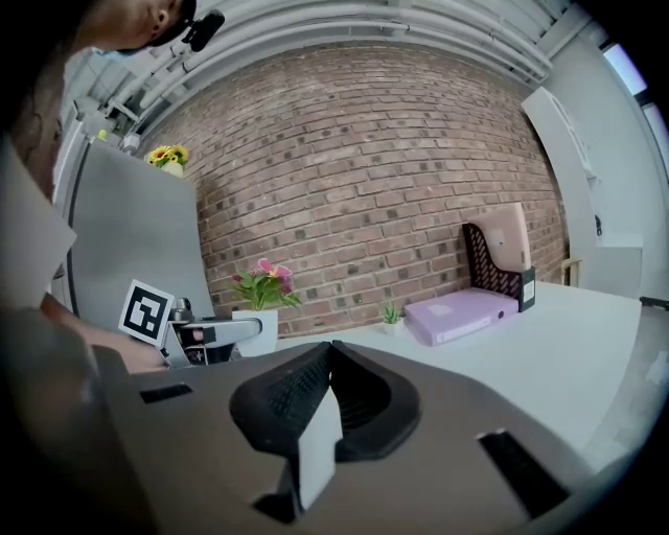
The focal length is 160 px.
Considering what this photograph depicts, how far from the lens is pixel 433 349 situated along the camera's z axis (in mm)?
343

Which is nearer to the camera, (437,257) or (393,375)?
(393,375)

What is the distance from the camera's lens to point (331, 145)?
0.575 meters

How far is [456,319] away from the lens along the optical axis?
1.244ft

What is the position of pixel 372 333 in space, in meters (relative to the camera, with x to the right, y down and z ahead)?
(0.129, 0.244, 0.522)

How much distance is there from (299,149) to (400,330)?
0.807 metres

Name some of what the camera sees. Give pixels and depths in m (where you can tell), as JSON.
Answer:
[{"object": "grey cabinet", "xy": [136, 250]}, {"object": "potted flowers", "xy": [259, 304], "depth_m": 0.237}]

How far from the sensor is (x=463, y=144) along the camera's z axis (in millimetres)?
544

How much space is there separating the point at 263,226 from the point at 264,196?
126 millimetres

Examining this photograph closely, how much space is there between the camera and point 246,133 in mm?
585

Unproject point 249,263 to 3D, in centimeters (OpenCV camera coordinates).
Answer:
(-36.3, -0.4, 61.3)

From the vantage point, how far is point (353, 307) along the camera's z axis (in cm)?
60.2

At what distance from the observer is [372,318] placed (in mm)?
600

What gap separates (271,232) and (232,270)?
246 millimetres

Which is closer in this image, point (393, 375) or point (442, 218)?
point (393, 375)

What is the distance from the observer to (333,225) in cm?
59.1

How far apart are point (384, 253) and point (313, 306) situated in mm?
347
